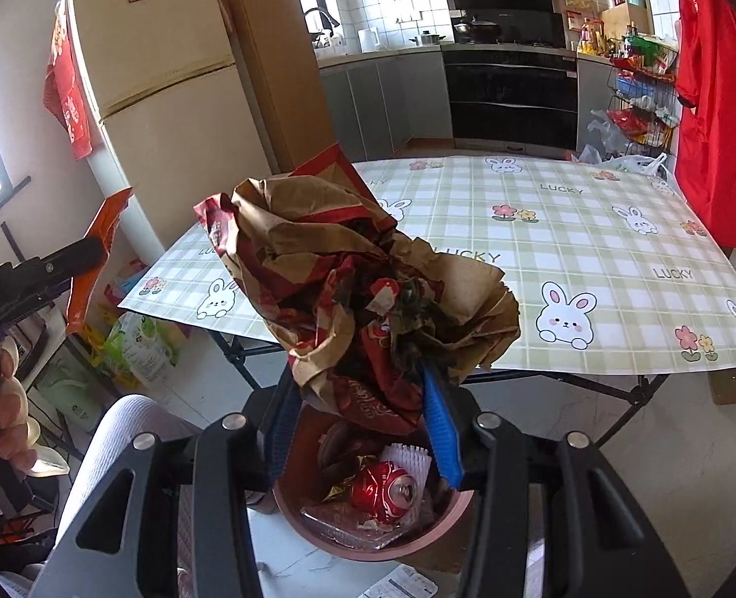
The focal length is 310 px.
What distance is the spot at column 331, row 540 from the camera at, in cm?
27.2 centimeters
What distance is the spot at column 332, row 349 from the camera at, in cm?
10.7 centimeters
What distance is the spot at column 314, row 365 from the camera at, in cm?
10.6 centimeters
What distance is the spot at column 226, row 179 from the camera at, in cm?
82.8 centimeters
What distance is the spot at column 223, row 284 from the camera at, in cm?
46.8 centimeters
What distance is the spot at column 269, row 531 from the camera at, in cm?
57.1 centimeters
